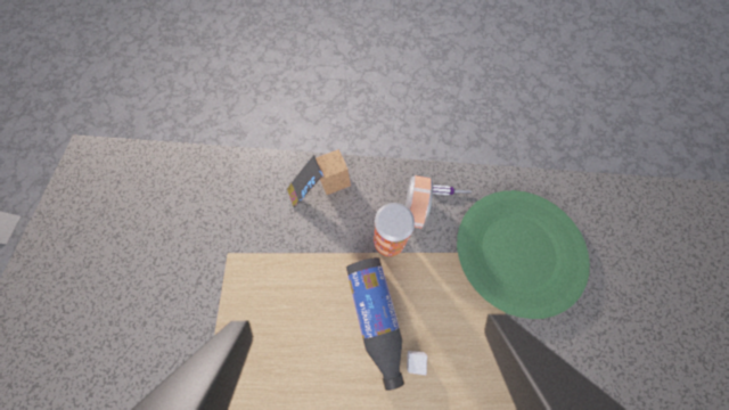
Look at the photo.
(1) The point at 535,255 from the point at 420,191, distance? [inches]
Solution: 9.2
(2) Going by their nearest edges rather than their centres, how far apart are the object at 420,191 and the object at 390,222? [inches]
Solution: 0.2
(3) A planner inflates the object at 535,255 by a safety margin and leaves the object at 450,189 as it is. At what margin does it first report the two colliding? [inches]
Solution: 0.8
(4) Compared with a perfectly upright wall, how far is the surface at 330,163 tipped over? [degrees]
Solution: 90
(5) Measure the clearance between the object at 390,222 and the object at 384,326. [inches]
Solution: 0.4
